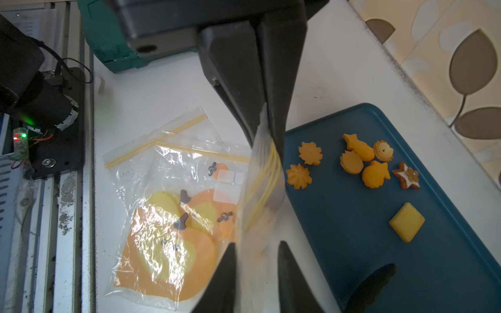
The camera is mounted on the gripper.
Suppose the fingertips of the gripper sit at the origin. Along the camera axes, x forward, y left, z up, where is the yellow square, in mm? 193, -253, -53
